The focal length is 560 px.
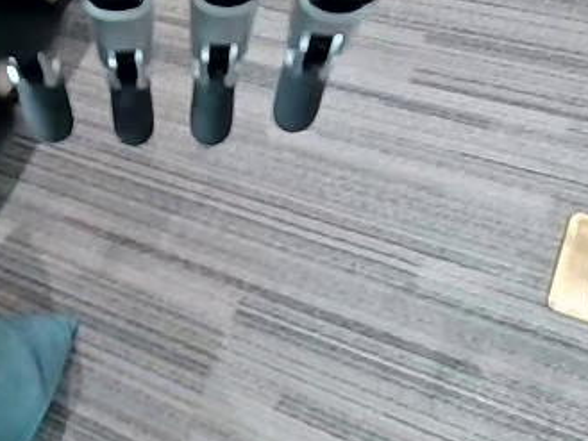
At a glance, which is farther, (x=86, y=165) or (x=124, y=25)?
(x=86, y=165)

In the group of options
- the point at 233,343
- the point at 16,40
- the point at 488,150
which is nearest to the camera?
the point at 16,40

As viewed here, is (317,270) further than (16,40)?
Yes

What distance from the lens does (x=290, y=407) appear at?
0.589 metres

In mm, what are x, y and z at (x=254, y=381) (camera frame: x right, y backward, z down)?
(-42, -597, 169)

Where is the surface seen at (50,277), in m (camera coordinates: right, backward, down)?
(-0.290, -0.638, 0.069)

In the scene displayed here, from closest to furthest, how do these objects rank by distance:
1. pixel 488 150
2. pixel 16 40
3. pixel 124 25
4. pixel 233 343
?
pixel 16 40 → pixel 124 25 → pixel 233 343 → pixel 488 150

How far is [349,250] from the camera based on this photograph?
639 millimetres

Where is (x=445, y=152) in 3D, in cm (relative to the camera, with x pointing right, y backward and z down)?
(16.3, -67.4, -7.5)

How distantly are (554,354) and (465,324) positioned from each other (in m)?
0.082

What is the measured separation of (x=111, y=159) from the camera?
2.252ft

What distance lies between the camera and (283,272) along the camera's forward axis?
0.633 meters

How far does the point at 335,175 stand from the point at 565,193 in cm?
23.2

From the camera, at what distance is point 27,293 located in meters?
0.632

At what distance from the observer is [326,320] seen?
616mm

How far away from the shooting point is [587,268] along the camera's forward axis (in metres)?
0.634

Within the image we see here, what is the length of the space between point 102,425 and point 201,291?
0.180 metres

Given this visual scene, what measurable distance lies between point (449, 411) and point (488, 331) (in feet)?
0.293

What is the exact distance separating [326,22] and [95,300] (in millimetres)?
567

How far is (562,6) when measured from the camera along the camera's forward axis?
725 millimetres

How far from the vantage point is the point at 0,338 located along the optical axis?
495mm

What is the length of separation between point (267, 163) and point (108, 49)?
1.754 feet
